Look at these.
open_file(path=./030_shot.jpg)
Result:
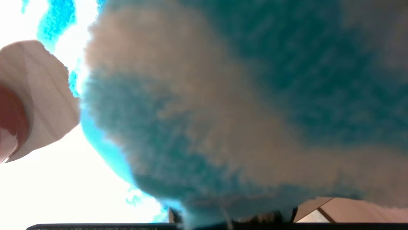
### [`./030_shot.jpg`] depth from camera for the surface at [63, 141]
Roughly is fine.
Maybe 16 cm.

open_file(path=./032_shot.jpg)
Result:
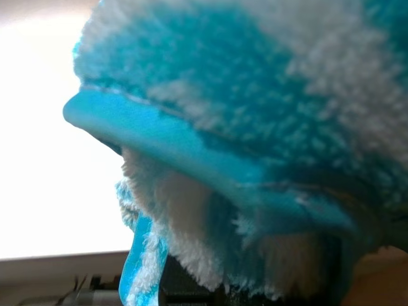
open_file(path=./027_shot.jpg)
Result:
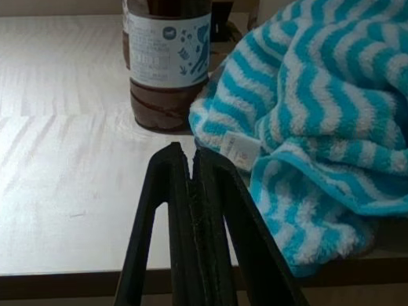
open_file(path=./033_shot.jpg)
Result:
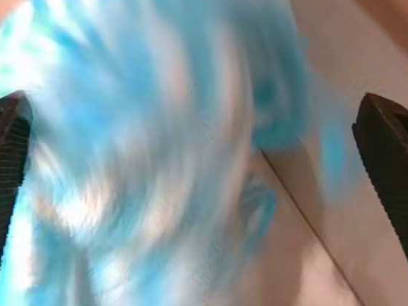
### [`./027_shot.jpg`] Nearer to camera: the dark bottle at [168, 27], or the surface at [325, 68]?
The surface at [325, 68], I think.

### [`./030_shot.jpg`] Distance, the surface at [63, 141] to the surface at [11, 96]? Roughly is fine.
Just about 4 cm.

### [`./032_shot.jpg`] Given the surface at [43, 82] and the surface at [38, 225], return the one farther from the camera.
Probably the surface at [43, 82].

